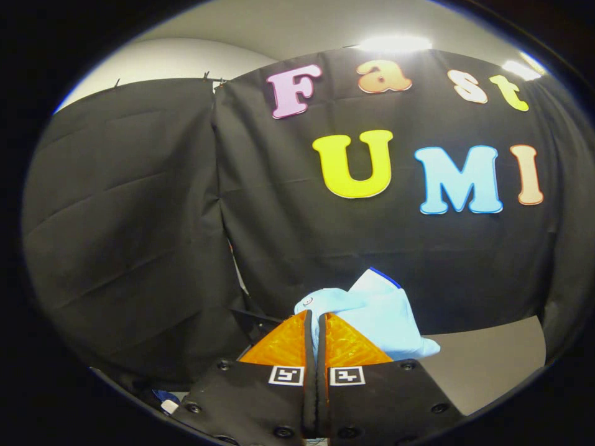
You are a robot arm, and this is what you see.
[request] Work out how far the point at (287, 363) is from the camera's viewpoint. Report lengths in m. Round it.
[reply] around 0.07 m
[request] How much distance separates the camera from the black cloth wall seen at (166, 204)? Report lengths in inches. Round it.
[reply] around 29 in
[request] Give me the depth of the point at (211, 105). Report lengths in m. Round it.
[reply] around 0.83 m
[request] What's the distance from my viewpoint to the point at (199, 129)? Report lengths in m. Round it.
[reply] around 0.81 m
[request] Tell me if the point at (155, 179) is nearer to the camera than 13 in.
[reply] no
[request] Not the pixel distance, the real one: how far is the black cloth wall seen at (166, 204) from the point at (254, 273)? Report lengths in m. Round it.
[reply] around 0.56 m
